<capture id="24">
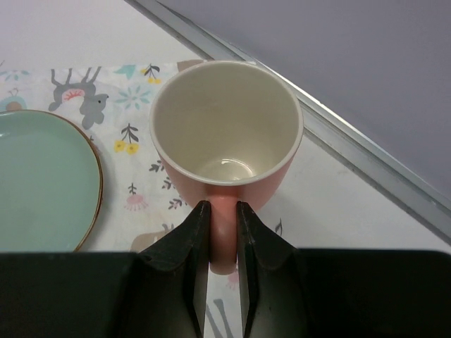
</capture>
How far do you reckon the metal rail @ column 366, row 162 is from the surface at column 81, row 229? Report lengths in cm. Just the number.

31.2

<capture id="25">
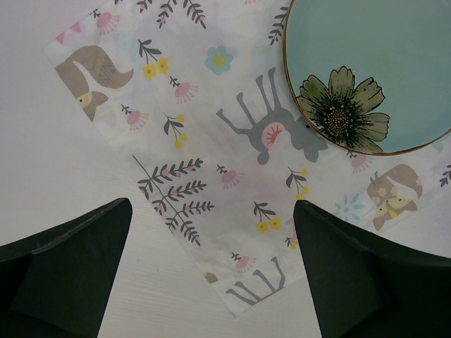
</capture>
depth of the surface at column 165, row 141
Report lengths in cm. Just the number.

28.2

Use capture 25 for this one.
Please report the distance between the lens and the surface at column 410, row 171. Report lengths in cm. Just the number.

28.8

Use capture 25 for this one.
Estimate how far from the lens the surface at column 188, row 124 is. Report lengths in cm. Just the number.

27.7

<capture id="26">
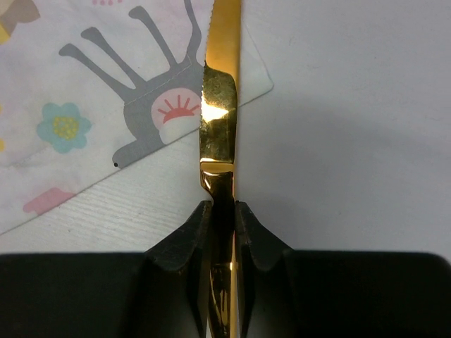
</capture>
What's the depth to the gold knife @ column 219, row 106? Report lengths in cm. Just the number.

14.1

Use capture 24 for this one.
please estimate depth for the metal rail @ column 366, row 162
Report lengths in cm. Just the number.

31.7

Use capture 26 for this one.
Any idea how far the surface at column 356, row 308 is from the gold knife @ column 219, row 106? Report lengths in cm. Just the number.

12.2

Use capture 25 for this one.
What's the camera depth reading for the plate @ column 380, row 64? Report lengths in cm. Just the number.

26.3

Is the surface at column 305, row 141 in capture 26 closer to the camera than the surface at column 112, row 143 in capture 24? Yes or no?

yes

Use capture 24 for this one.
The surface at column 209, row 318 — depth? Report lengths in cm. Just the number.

24.7

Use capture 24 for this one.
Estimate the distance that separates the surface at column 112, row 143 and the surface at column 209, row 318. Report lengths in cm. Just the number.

20.8

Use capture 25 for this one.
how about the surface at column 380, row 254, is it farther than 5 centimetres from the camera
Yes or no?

yes

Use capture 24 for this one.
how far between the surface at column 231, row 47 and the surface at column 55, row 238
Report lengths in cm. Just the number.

31.4

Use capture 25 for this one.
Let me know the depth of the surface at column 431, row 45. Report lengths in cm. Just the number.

25.9

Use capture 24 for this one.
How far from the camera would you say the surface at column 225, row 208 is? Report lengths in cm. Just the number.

13.3

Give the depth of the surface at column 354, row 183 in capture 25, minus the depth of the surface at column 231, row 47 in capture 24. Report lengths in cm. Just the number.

-9.2

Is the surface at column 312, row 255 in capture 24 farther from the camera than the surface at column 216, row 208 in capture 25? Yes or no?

no

